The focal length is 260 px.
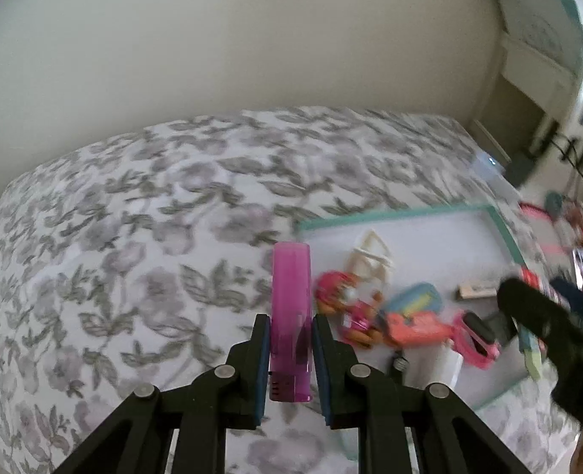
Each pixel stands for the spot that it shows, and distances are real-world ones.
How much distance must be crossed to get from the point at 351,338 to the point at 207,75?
19.82 inches

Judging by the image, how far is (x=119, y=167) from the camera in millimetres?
385

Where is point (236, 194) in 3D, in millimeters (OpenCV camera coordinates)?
(-71, -56, 332)

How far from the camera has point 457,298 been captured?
0.786 feet

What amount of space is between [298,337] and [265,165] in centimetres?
28.2

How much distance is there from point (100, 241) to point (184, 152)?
0.646ft

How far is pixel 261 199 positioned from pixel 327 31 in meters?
0.36

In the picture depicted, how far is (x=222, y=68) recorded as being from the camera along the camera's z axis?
0.41m

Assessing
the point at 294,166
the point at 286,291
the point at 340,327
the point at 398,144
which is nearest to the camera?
the point at 286,291

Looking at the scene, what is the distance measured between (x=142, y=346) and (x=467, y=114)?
0.80 metres

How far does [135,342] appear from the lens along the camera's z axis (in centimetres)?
22.0

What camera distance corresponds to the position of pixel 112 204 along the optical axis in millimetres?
333

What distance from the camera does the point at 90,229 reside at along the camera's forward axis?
289 mm

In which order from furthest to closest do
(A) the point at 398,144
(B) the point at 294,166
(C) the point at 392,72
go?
(C) the point at 392,72
(A) the point at 398,144
(B) the point at 294,166

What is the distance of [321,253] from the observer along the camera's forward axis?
0.28 metres

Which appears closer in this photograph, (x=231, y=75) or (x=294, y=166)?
(x=294, y=166)

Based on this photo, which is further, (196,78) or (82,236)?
(196,78)

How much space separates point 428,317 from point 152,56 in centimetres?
60.2

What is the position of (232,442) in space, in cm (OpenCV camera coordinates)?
(-5.1, 17.8, 17.1)

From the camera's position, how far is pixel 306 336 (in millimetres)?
114

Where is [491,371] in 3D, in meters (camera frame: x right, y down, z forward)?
(0.220, 0.141, 0.194)

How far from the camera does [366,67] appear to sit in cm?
43.6

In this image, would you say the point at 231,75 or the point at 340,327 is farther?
the point at 231,75
